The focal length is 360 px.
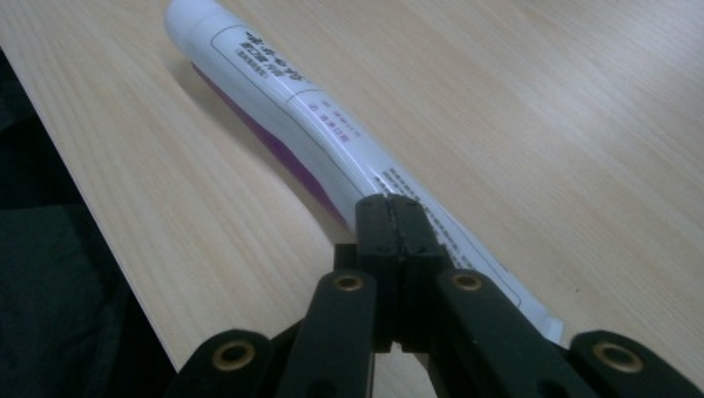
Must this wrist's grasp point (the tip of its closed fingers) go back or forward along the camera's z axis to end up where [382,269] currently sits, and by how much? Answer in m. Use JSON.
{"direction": "back", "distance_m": 0.037}

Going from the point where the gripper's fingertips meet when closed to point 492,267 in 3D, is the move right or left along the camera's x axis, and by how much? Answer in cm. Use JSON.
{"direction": "right", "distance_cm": 3.1}

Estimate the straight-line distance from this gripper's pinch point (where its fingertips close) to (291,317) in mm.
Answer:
49

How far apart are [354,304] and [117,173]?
0.426ft

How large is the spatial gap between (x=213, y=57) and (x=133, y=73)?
56 millimetres

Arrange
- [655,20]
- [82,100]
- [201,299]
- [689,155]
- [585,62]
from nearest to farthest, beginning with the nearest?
[201,299] < [82,100] < [689,155] < [585,62] < [655,20]

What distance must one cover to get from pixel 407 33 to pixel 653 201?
0.492ft

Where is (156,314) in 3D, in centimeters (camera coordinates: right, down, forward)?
(-6.7, 4.0, 12.4)

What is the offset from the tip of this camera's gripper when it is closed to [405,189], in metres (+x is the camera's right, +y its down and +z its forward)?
(0.007, -0.009, -0.005)

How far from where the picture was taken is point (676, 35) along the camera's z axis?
23.0 cm

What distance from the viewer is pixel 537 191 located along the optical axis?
0.165 m

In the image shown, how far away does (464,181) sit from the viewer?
163mm

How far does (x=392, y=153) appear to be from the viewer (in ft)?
0.542

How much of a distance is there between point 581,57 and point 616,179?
0.277 feet

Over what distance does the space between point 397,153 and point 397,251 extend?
0.094m

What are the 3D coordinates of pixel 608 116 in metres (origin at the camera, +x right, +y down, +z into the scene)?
(0.137, -0.044, 0.191)

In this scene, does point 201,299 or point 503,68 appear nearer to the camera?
point 201,299

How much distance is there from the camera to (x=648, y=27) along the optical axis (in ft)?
0.760

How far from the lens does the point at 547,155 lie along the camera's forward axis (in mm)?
175

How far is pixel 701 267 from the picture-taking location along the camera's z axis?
0.156 meters

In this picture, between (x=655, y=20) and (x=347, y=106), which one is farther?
(x=655, y=20)

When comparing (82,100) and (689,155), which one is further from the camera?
(689,155)

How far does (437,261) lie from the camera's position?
76mm

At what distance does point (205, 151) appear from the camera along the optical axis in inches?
6.10

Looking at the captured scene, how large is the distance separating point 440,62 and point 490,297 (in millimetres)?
162

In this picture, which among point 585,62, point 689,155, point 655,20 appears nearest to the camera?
point 689,155

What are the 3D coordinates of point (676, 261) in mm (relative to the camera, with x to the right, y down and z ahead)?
(142, 27, 156)
